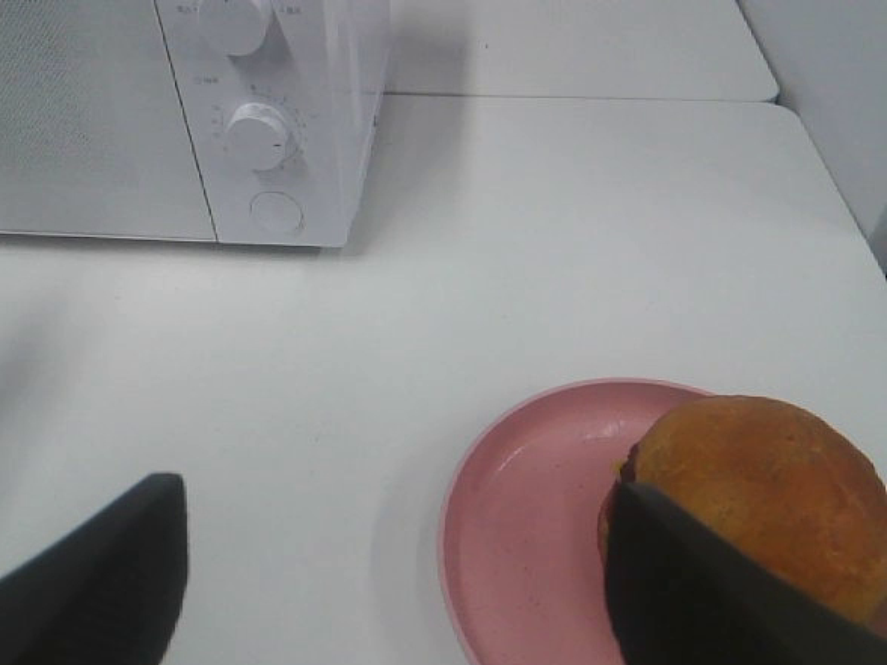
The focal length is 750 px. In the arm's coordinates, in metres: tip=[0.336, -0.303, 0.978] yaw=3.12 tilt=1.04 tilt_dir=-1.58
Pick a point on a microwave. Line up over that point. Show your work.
Microwave: pixel (74, 136)
Spot straight below the gripper: below the picture
Gap right in the picture ≈ -0.202 m
Gap up in the picture ≈ 0.343 m
Picture right, in the arm's axes = (cos(yaw), sin(yaw)) = (cos(3.12), sin(3.12)) = (-1.000, 0.022)
Picture up, in the arm's axes = (-sin(yaw), cos(yaw)) = (-0.022, -1.000)
Move = gap right · picture right + gap up · picture up = -0.202 · (-1.000, 0.022) + 0.343 · (-0.022, -1.000) = (0.194, -0.347) m
Target = tip + move = (0.336, -0.303) + (0.194, -0.347) = (0.530, -0.650) m
Length of the move = √(0.194² + (-0.347)²) = 0.398 m
Lined up before moving (within 0.02 m)? 0.398 ≥ 0.02, so no
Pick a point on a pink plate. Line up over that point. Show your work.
Pink plate: pixel (533, 534)
Spot straight below the gripper: below the picture
Gap right in the picture ≈ 0.064 m
Gap up in the picture ≈ 0.103 m
Picture right, in the arm's axes = (cos(yaw), sin(yaw)) = (cos(3.12), sin(3.12)) = (-1.000, 0.022)
Picture up, in the arm's axes = (-sin(yaw), cos(yaw)) = (-0.022, -1.000)
Move = gap right · picture right + gap up · picture up = 0.064 · (-1.000, 0.022) + 0.103 · (-0.022, -1.000) = (-0.066, -0.102) m
Target = tip + move = (0.336, -0.303) + (-0.066, -0.102) = (0.270, -0.405) m
Length of the move = √((-0.066)² + (-0.102)²) = 0.121 m
Lined up before moving (within 0.02 m)? 0.121 ≥ 0.02, so no
